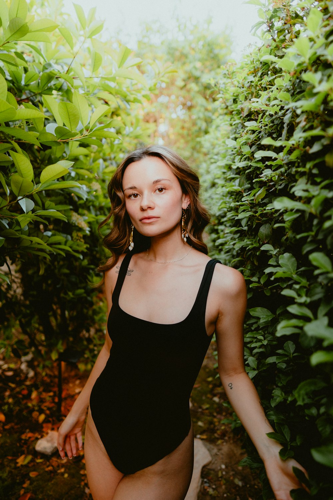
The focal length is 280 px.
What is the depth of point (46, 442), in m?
2.711
